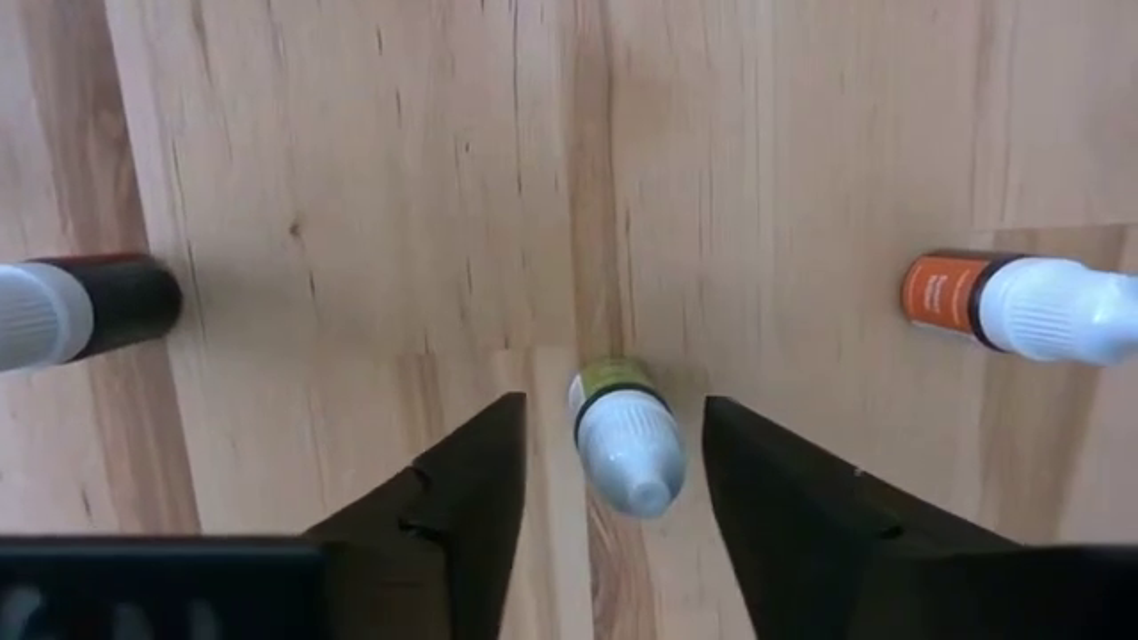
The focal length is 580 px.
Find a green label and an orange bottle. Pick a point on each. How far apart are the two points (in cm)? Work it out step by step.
Green label: pixel (621, 436), depth ~ 9.2 cm
Orange bottle: pixel (962, 290), depth ~ 10.7 cm
Gap in the image plane ~ 7.0 cm
Depth gap = 10.7 - 9.2 = 1.5 cm
Straight-line distance = sqrt(gap in the image plane**2 + depth gap**2) = sqrt(7.0**2 + 1.5**2) = 7.2 cm
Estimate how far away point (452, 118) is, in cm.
11.8
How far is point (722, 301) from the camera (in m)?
0.13
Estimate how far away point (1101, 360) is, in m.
0.09
